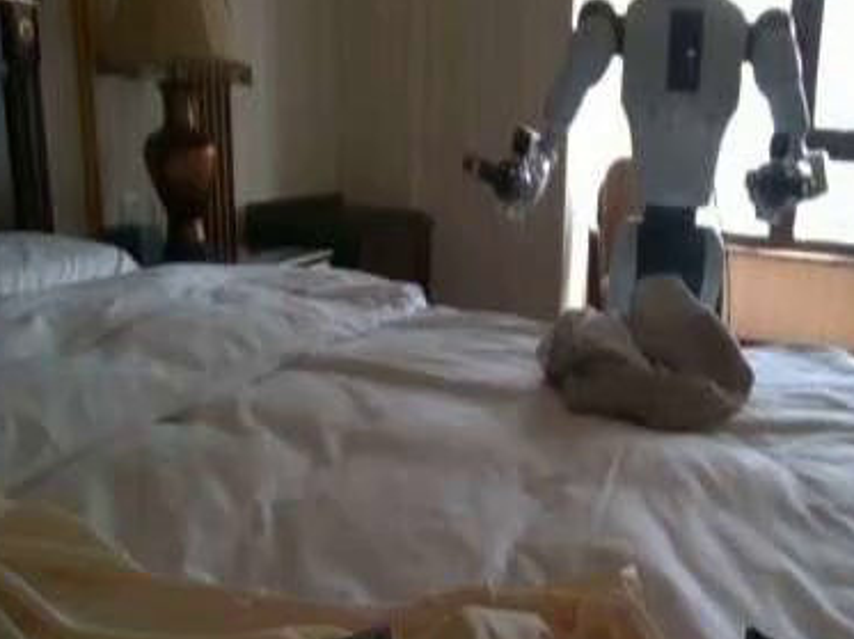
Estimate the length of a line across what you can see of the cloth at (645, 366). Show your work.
Actual size ~ 28.7 cm
Endpoints: (566, 401), (728, 331)
Apparent size = sqrt((728 - 566)**2 + (401 - 331)**2) = 176 px
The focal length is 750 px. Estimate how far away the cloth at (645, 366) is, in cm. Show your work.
Depth = focal length * actual size / apparent size = 750 * 28.7 / 176 = 122.3 cm
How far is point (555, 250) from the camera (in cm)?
349.9
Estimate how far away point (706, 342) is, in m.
1.246
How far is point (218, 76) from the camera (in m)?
2.248
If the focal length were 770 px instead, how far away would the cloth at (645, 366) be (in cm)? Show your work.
Depth = focal length * actual size / apparent size = 770 * 28.7 / 176 = 125.6 cm
